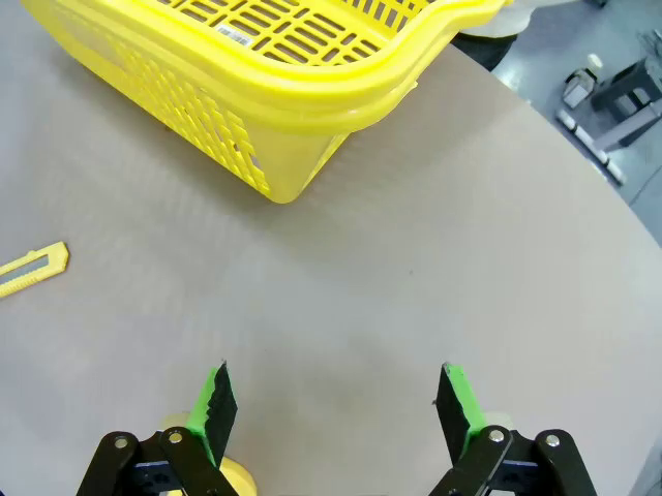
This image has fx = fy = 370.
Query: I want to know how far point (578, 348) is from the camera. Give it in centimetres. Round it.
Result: roughly 28 cm
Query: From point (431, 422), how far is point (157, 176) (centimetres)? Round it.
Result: roughly 27 cm
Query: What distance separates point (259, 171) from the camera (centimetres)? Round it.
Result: roughly 20 cm
